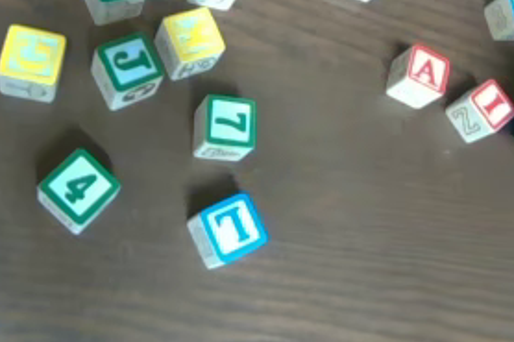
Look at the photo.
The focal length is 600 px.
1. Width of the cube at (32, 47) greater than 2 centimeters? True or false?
True
